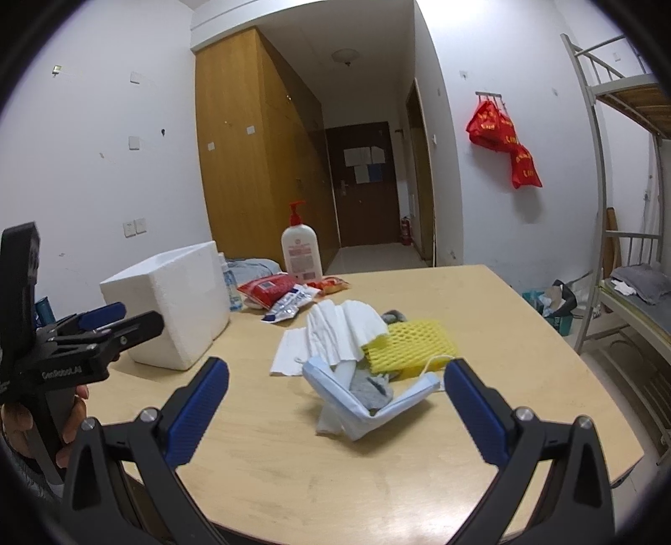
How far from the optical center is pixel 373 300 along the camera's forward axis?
48.9cm

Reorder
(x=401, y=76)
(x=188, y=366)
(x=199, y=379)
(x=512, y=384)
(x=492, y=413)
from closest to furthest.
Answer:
1. (x=492, y=413)
2. (x=199, y=379)
3. (x=512, y=384)
4. (x=188, y=366)
5. (x=401, y=76)

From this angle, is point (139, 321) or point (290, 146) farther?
point (290, 146)

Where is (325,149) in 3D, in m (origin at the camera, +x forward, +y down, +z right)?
(3.699, -2.179, -0.166)

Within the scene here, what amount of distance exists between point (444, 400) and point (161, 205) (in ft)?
5.785

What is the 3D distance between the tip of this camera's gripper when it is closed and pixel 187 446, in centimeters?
8.5

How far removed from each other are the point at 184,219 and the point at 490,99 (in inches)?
89.19

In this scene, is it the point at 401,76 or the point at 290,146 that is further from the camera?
the point at 401,76

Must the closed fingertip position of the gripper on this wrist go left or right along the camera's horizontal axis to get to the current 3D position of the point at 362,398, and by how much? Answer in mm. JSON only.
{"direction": "right", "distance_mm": 25}

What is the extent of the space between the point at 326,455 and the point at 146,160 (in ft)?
5.781

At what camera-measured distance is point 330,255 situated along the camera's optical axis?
3492 mm

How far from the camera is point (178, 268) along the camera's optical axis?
0.334m

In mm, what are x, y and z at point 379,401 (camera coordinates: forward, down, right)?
(234, 115, 43)

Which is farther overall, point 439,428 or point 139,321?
point 439,428

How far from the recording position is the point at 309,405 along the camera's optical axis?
0.259m

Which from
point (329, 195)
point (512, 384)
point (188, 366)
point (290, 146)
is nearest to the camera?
point (512, 384)

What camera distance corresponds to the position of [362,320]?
1.126 ft

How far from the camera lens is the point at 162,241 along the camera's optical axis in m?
1.346

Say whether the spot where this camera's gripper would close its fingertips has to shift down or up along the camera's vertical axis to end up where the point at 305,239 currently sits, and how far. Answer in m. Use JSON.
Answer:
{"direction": "up", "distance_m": 0.139}

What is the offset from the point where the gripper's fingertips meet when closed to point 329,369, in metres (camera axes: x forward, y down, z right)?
(0.098, 0.040, -0.007)

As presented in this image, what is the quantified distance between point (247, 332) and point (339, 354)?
21.0 centimetres

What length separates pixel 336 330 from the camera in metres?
0.338

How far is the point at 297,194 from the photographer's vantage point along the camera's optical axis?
2291 millimetres

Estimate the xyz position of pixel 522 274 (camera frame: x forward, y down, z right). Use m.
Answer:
(1.511, -0.078, 1.352)

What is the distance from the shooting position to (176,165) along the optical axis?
4.659 ft

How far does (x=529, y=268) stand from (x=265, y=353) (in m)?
1.894

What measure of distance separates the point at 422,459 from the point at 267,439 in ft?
0.485
